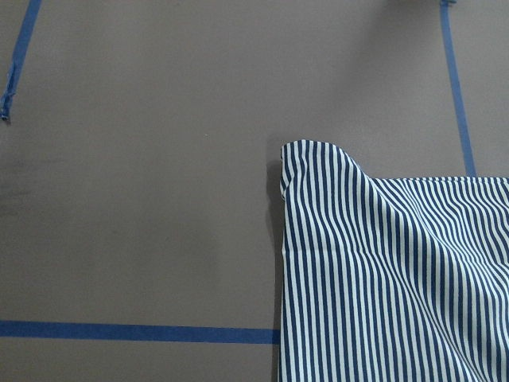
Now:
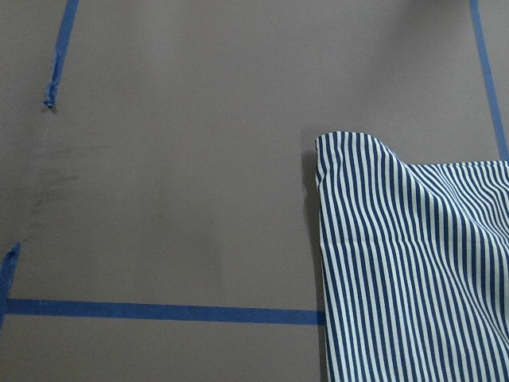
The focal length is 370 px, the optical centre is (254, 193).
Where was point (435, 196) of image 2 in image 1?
[397, 211]
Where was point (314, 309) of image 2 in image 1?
[270, 327]
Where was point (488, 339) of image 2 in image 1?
[447, 357]
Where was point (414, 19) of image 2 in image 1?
[383, 30]
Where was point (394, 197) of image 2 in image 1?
[356, 209]
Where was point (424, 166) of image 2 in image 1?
[388, 180]
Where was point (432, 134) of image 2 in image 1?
[397, 147]
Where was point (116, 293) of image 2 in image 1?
[66, 312]
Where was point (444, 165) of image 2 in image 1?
[410, 180]
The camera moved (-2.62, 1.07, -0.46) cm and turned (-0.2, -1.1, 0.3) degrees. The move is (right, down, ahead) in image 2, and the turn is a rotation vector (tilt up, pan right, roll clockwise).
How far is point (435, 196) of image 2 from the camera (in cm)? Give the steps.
In image 1: (397, 211)
Lens distortion: small
Without the rotation = (397, 211) rotated by (0.2, 1.1, -0.3) degrees = (405, 209)
Shift in x = 405 - 435 = -30 px
Pixels from centre = 405 - 254 = 151 px
Depth = (focal length · move right - pixels from centre · move ahead) / shift = (370 · (-2.62) - 151 · (-0.46)) / (-30) = (-969.4 - (-69.46)) / (-30) = -899.94 / (-30) = 30.0 cm
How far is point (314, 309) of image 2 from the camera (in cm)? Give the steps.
In image 1: (270, 327)
Lens distortion: small
Without the rotation = (270, 327) rotated by (0.2, 1.1, -0.3) degrees = (278, 326)
Shift in x = 278 - 314 = -36 px
Pixels from centre = 278 - 254 = 24 px
Depth = (focal length · move right - pixels from centre · move ahead) / shift = (370 · (-2.62) - 24 · (-0.46)) / (-36) = (-969.4 - (-11.04)) / (-36) = -958.36 / (-36) = 26.6 cm
